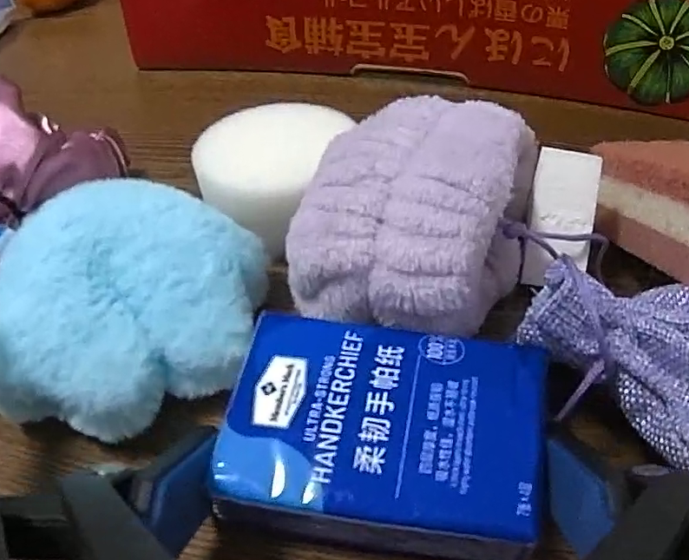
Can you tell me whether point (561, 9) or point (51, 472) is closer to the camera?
point (51, 472)
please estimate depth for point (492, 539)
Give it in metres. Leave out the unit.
0.113
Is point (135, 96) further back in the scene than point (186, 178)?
yes
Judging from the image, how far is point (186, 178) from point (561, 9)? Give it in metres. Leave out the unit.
0.186
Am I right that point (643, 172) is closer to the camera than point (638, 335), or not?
no
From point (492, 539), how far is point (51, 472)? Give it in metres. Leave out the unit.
0.120
